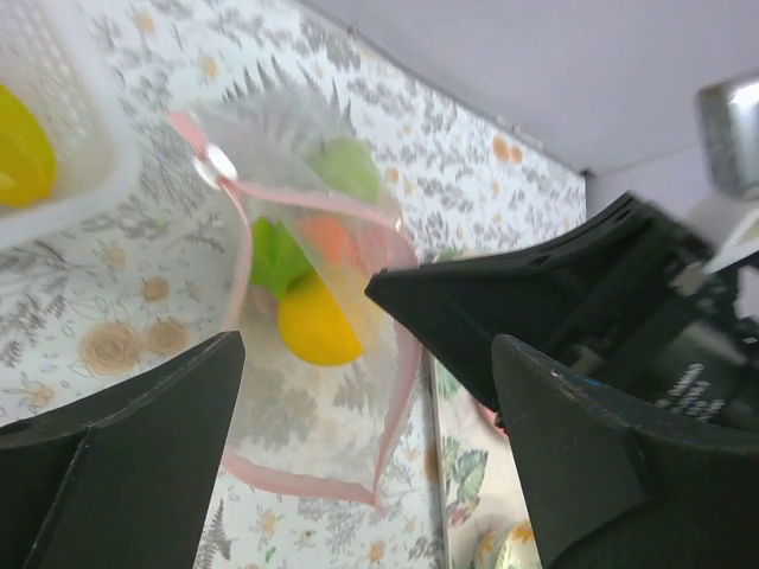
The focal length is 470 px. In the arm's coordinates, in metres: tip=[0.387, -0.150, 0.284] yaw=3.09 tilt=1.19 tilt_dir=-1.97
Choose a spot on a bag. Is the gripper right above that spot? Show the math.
Bag: pixel (330, 364)
Going straight down, the gripper lands at: (137, 360)
Error right in the image ≈ 0.113 m
Error up in the image ≈ -0.001 m
Image right, in the arm's axes = (cos(yaw), sin(yaw)) = (cos(3.09), sin(3.09)) = (-0.999, 0.052)
Image up, in the arm's axes = (-sin(yaw), cos(yaw)) = (-0.052, -0.999)
Move = error right * image right + error up * image up = 0.113 * (-0.999, 0.052) + (-0.001) * (-0.052, -0.999) = (-0.113, 0.007) m
New position = tip + move = (0.387, -0.150) + (-0.113, 0.007) = (0.274, -0.143) m
Distance to move = sqrt((-0.113)^2 + 0.007^2) = 0.113 m
Lined up (within 0.02 m)? 0.113 >= 0.02, so no
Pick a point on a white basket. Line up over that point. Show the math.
White basket: pixel (53, 70)
Going straight down, the gripper lands at: (137, 360)
Error right in the image ≈ -0.082 m
Error up in the image ≈ 0.167 m
Image right, in the arm's axes = (cos(yaw), sin(yaw)) = (cos(3.09), sin(3.09)) = (-0.999, 0.052)
Image up, in the arm's axes = (-sin(yaw), cos(yaw)) = (-0.052, -0.999)
Move = error right * image right + error up * image up = -0.082 * (-0.999, 0.052) + 0.167 * (-0.052, -0.999) = (0.073, -0.171) m
New position = tip + move = (0.387, -0.150) + (0.073, -0.171) = (0.460, -0.321) m
Distance to move = sqrt(0.073^2 + (-0.171)^2) = 0.186 m
Already lined up (within 0.02 m)? 0.186 >= 0.02, so no
